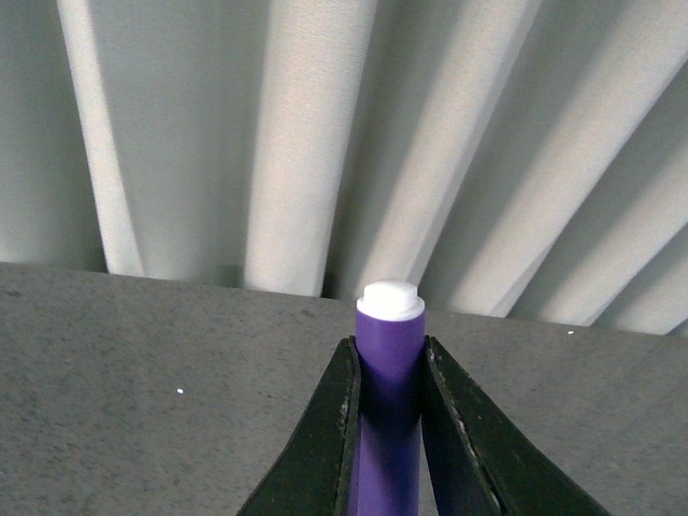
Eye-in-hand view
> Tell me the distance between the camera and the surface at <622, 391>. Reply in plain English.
50.0 cm from the camera.
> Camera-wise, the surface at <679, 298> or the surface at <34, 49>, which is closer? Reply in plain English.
The surface at <34, 49> is the nearer one.
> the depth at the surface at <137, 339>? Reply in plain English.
40.0 cm.
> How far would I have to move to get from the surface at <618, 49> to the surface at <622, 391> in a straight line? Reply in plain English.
Somewhere around 37.7 cm.
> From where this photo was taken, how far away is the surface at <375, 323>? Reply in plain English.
Roughly 8.7 cm from the viewpoint.
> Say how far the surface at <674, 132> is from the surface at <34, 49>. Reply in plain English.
They're about 56.6 cm apart.
